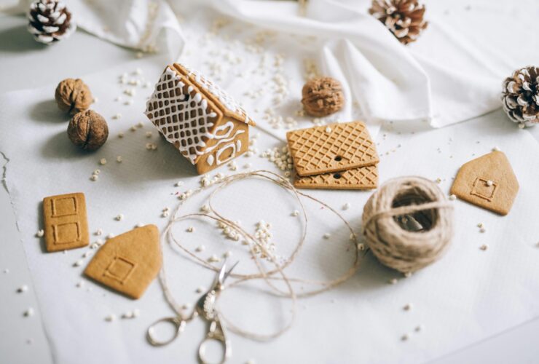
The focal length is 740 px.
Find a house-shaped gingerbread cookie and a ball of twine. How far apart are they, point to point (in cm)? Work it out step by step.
House-shaped gingerbread cookie: pixel (198, 117), depth ≈ 61.8 cm
Ball of twine: pixel (408, 223), depth ≈ 61.9 cm
Difference across the image ≈ 19.6 cm
Depth difference = 61.9 - 61.8 = 0.1 cm
Total distance = √(difference across the image² + depth difference²) = √(19.6² + 0.1²) = 19.6 cm
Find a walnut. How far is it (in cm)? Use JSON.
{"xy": [323, 96], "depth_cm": 69.2}
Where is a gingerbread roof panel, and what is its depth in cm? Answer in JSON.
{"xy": [182, 113], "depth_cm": 62.6}
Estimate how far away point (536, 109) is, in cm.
67.6
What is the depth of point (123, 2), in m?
0.77
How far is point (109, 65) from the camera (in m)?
0.74
